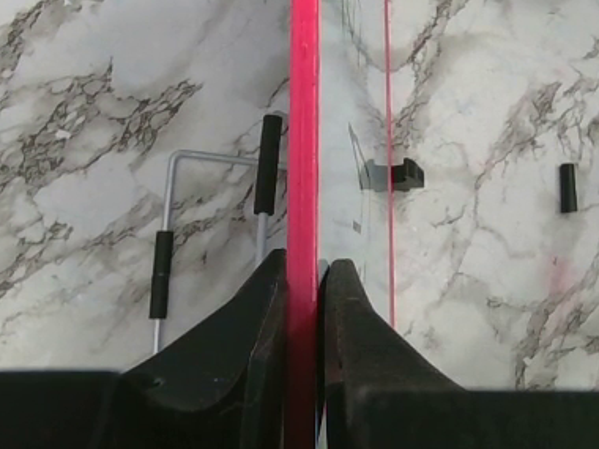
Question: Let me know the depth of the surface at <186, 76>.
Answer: About 15.9 inches

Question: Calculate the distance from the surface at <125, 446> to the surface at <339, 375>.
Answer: About 1.6 inches

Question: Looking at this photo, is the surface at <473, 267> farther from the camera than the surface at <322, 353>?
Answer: Yes

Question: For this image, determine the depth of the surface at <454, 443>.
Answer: About 1.3 inches

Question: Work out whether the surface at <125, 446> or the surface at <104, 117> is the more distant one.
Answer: The surface at <104, 117>

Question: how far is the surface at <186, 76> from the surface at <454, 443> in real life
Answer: About 15.5 inches

